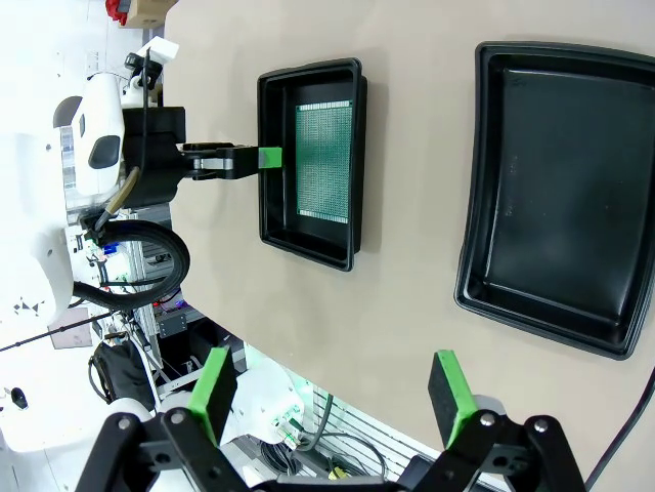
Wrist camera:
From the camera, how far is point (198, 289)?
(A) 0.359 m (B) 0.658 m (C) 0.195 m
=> B
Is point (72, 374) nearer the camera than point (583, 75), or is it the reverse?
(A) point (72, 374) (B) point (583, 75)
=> B
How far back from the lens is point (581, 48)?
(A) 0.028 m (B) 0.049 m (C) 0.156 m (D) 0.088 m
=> C
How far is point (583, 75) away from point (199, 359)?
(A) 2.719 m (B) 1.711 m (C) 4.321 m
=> A
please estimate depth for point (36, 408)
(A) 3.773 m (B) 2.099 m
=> B
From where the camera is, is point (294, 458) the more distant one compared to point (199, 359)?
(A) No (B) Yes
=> A
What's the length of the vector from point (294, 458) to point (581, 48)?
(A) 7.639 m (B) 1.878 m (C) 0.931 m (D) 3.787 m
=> C
